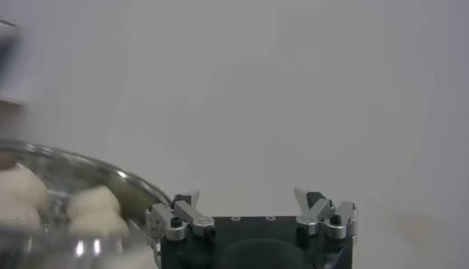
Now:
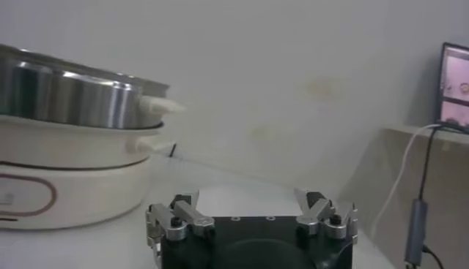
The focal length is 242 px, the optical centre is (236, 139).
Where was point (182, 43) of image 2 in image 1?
[226, 140]
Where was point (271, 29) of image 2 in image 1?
[337, 137]
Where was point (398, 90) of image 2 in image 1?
out of view
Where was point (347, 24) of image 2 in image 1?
[452, 143]
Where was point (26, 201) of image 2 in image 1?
out of view
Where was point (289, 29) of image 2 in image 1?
[362, 140]
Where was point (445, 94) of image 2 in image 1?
out of view
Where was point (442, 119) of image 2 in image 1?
out of view
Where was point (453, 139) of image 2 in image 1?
out of view
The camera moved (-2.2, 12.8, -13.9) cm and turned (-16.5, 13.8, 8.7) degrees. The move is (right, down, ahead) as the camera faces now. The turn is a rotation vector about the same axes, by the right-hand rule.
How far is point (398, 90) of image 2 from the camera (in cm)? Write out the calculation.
In image 1: out of view, so can't triangulate
Estimated depth ≈ 68.8 cm
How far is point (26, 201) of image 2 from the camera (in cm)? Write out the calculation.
In image 1: out of view, so can't triangulate
Estimated depth ≈ 28.0 cm
